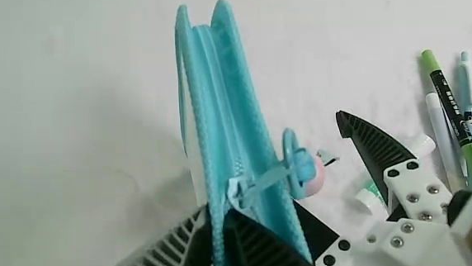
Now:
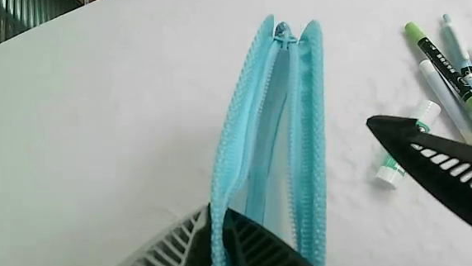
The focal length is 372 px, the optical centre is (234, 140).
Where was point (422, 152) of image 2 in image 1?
moved
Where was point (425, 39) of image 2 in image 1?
[439, 71]
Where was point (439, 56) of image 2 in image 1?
[448, 93]
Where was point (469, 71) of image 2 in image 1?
out of view
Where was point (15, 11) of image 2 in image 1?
out of view
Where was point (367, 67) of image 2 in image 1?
[375, 83]
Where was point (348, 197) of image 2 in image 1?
[323, 210]
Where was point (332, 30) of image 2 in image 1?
[350, 33]
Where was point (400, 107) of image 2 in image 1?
[397, 133]
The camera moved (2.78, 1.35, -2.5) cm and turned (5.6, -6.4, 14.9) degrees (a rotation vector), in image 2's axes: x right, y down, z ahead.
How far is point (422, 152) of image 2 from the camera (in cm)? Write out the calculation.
In image 1: it moved, so can't triangulate
Depth by eye ~ 14.1 cm
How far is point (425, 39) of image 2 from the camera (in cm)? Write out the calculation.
In image 1: (439, 71)
Lens distortion: small
With the camera's turn undone = (439, 71) rotated by (-5.6, 6.4, -14.9) degrees = (470, 46)
Parallax in x = 470 - 425 = 45 px
Pixels from centre = 470 - 234 = 236 px
Depth = (focal length * move right - pixels from centre * move ahead) / parallax = (372 * 2.78 - 236 * (-2.5)) / 45 = (1034.16 - (-590)) / 45 = 1624.16 / 45 = 36.1 cm
